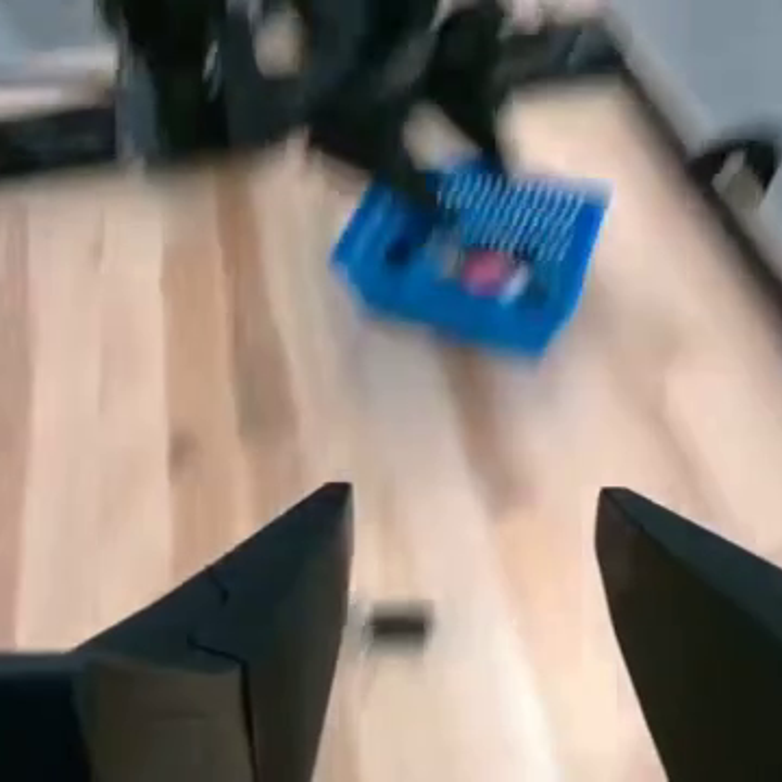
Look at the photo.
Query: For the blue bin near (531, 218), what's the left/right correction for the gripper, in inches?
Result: 2.8 inches right.
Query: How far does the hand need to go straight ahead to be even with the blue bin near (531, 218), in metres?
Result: 0.396 metres.
